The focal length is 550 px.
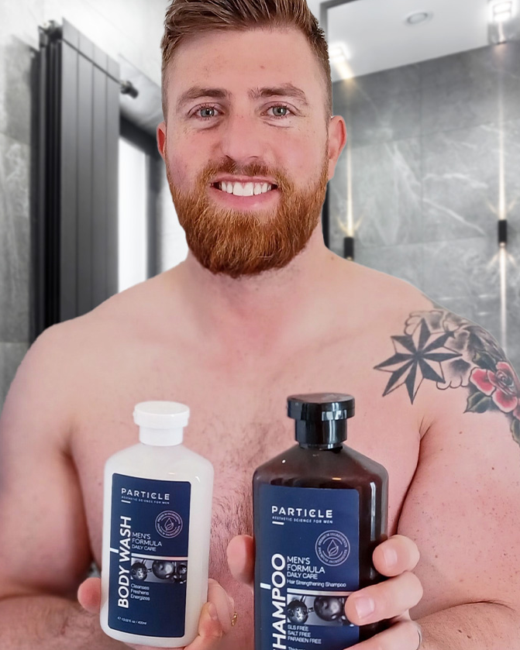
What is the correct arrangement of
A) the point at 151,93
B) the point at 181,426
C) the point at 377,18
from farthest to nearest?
the point at 377,18 > the point at 151,93 > the point at 181,426

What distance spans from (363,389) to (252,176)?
258 mm

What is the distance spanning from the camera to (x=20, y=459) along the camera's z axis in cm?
65

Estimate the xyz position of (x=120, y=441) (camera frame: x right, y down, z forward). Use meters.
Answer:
(-0.16, 0.13, 0.62)

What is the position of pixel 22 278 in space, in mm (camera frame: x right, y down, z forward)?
(-477, -93, 1093)

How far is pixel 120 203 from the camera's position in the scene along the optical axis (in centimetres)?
110

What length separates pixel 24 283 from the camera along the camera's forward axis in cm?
110

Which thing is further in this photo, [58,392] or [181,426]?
[58,392]

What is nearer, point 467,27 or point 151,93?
point 151,93

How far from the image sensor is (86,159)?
115 cm

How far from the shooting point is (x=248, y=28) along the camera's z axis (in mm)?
586

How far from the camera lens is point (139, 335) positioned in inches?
27.4

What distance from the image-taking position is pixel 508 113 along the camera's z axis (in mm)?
1398

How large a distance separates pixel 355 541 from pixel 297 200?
37cm

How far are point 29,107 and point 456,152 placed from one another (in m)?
1.02

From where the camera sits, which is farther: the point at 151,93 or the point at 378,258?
the point at 378,258

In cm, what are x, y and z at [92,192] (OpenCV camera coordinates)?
(-35, -27, 114)

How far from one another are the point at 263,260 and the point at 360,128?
933 millimetres

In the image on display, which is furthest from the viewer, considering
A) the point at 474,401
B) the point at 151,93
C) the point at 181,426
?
the point at 151,93

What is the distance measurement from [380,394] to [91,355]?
0.36m

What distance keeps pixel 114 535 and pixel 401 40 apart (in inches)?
51.9

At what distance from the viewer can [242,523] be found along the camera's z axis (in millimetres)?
552

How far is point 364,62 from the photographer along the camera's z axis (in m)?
1.31
